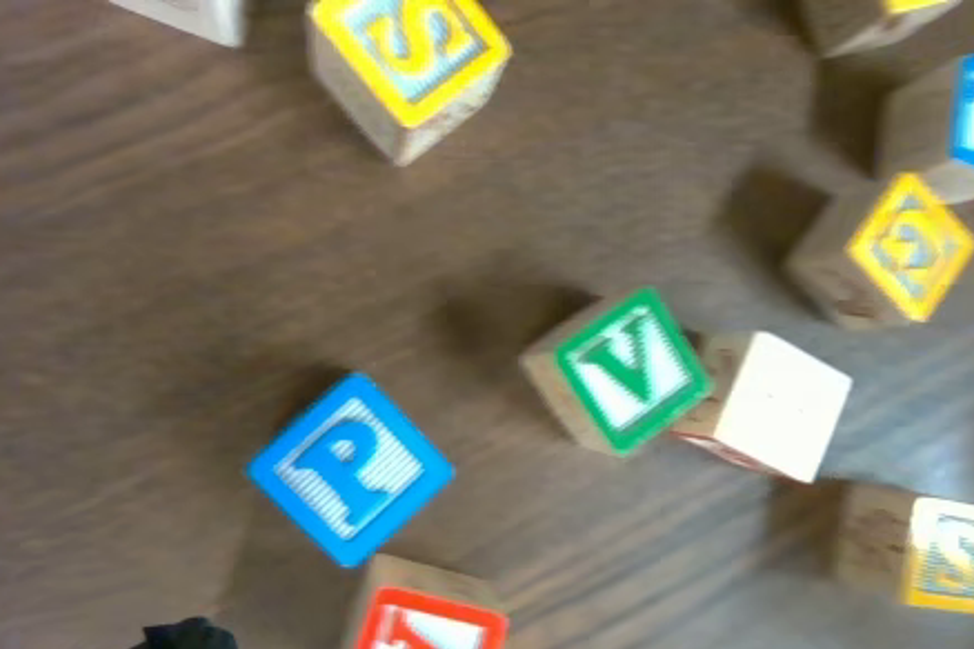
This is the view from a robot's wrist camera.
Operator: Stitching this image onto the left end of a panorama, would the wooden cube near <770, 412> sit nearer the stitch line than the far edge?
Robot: yes
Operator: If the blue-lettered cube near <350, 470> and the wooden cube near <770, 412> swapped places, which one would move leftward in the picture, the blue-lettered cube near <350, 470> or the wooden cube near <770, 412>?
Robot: the wooden cube
